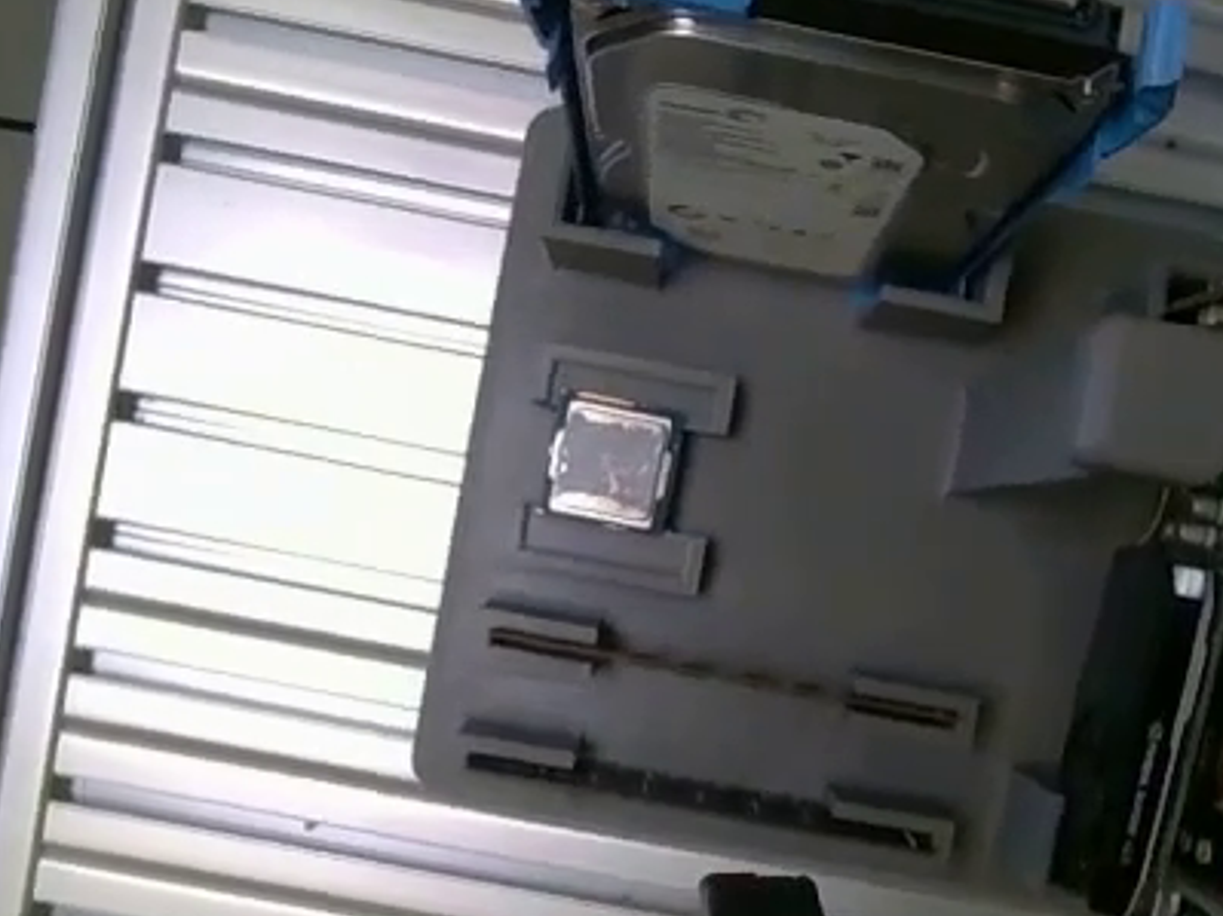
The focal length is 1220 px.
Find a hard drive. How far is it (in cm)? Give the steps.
Pixel: (832, 111)
Edge pixels: (540, 36), (1092, 165)
Size in pixels = √((1092 − 540)² + (165 − 36)²) = 567 px
Physical size ≈ 11.1 cm
Depth = focal length × physical size ÷ size in pixels = 1220 × 11.1 ÷ 567 = 23.9 cm
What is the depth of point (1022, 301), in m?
0.359
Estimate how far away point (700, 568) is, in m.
0.352
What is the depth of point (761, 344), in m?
0.359
